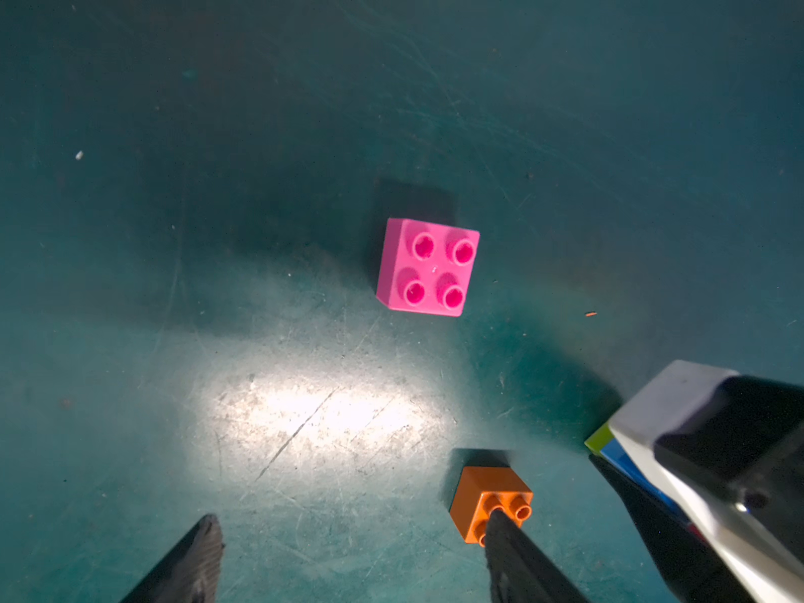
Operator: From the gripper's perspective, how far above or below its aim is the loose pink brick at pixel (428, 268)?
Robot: In the tool frame, the up-or-down offset from the tool line to the loose pink brick at pixel (428, 268) is 0.044m up.
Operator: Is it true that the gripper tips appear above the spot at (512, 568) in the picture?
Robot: Yes.
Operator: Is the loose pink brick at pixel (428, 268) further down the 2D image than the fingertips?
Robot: No.
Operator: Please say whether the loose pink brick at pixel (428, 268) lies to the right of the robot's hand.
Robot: Yes.
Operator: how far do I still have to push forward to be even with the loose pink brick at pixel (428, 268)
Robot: The remaining forward travel before the fingers are even with the loose pink brick at pixel (428, 268) is 0.058m.
